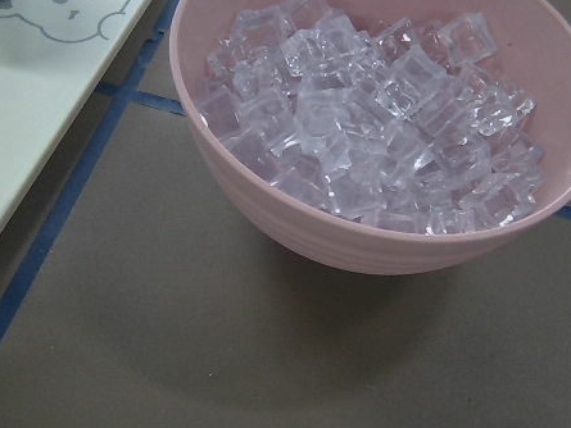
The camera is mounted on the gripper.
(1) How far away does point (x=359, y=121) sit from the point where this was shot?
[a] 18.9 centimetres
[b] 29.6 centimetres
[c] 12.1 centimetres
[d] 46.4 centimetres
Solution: [b] 29.6 centimetres
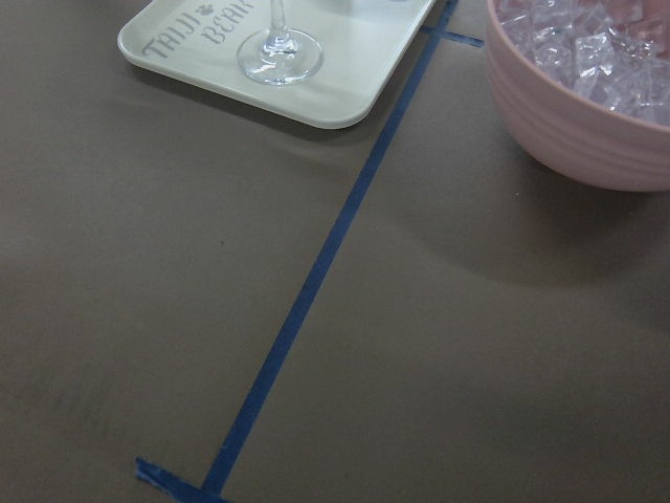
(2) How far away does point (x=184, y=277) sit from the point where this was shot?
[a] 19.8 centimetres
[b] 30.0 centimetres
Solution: [b] 30.0 centimetres
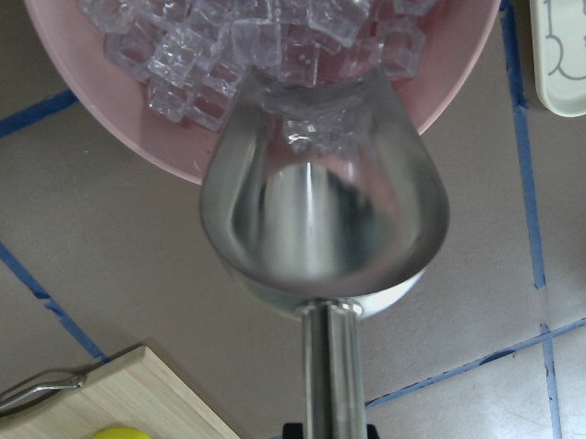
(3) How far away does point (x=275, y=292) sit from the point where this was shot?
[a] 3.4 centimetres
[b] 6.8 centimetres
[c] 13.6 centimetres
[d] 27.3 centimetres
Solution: [c] 13.6 centimetres
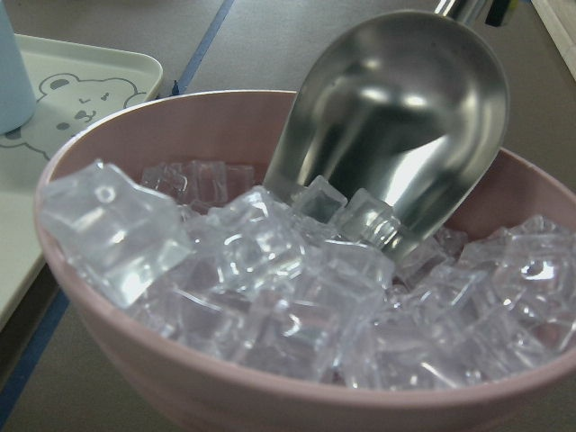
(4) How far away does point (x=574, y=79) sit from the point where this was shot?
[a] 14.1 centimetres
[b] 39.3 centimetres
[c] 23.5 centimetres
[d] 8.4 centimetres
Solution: [b] 39.3 centimetres
